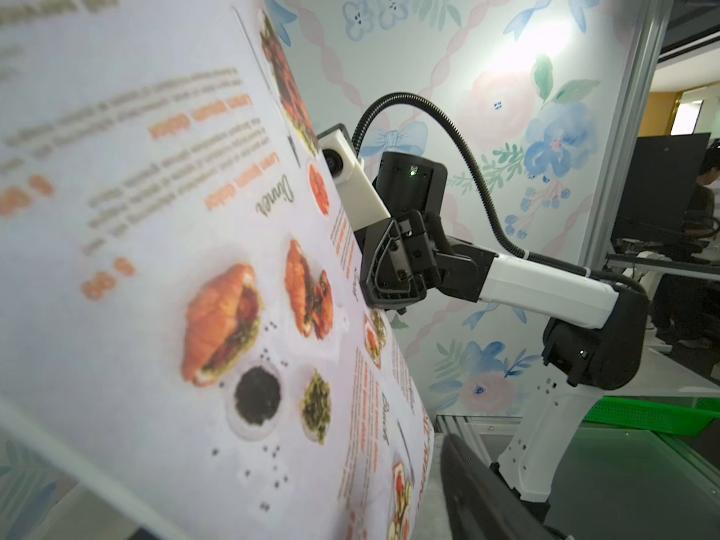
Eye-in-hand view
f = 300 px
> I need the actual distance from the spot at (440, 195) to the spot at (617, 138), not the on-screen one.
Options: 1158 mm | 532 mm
532 mm
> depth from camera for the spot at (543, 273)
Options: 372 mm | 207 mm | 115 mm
372 mm
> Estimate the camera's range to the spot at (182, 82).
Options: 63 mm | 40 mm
63 mm
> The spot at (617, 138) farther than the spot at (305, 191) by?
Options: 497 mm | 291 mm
497 mm
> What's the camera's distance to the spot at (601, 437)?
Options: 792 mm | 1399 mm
792 mm
